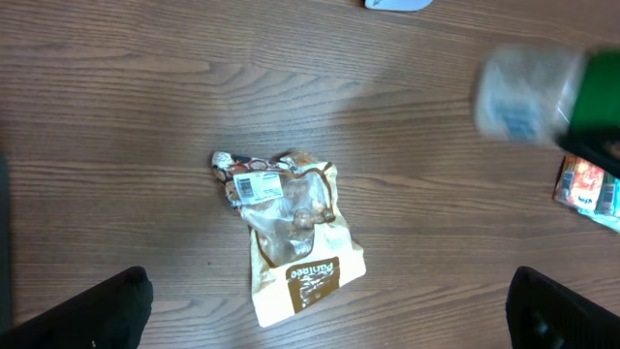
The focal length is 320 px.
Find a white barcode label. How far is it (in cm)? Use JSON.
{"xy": [257, 184], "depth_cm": 34.6}
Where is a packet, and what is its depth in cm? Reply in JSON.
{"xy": [306, 255], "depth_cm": 37.0}
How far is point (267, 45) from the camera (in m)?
0.377
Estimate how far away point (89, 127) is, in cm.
33.9
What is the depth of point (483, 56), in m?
0.452
